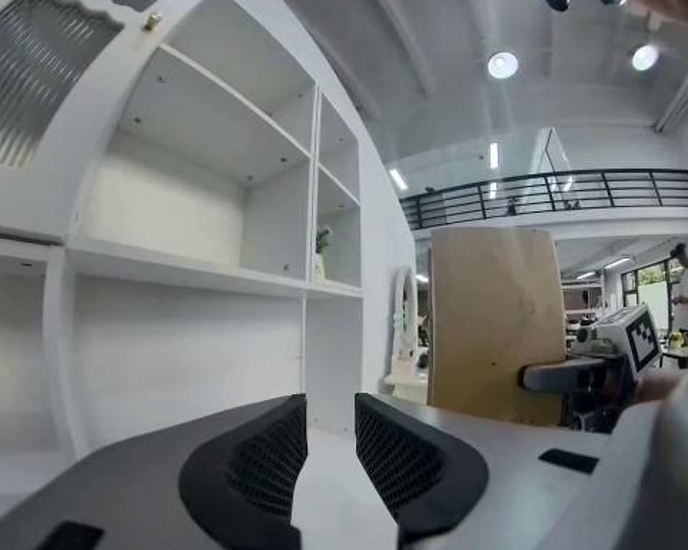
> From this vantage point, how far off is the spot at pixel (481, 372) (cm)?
Around 19.0 cm.
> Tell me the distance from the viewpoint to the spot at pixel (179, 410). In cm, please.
Around 38.3 cm.
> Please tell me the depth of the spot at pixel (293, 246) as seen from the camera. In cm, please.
Around 48.5 cm.
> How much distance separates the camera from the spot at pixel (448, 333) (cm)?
Around 20.9 cm.
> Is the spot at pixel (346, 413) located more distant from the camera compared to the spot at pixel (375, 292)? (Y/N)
N.
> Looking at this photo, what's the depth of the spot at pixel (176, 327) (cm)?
Around 42.0 cm.
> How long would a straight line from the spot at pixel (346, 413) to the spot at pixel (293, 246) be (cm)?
Around 60.5 cm.
